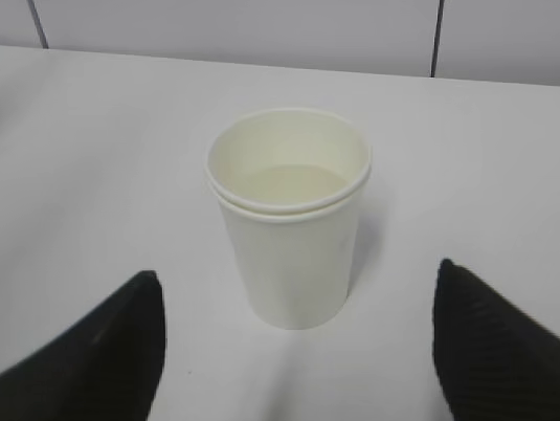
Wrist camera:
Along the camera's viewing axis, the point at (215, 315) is 269mm out.
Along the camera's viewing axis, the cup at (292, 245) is 210mm out.
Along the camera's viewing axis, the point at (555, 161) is 342mm out.
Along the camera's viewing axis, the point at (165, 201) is 345mm out.
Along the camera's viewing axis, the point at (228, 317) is 267mm out.
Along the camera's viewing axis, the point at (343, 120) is 235mm out.
